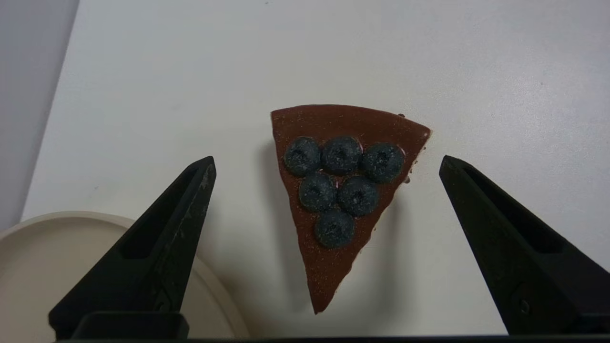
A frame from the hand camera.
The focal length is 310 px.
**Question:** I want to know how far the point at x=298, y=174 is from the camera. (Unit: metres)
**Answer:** 0.131 m or so.

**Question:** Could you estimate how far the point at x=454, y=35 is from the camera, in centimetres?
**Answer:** Roughly 16.6 cm from the viewpoint.

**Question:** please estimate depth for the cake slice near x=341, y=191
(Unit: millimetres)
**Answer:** I'd say 131 mm.

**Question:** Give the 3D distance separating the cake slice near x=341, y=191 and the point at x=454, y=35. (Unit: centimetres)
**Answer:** I'd say 11.2 cm.

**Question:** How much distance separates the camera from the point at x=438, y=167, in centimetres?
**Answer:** That's 16.5 cm.

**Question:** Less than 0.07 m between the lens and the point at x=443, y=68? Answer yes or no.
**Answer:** no

